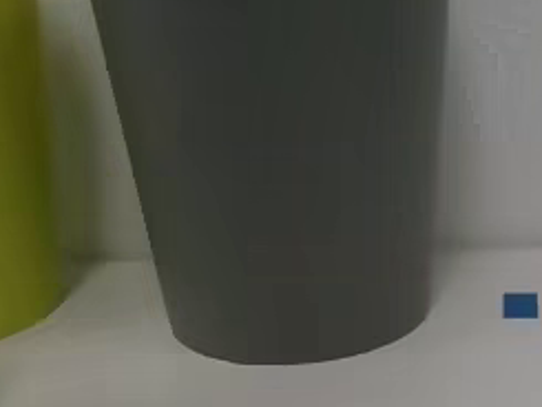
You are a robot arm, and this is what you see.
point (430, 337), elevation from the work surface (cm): 0
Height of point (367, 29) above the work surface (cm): 17
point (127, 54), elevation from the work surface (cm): 17
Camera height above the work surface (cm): 20
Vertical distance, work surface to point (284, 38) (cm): 17
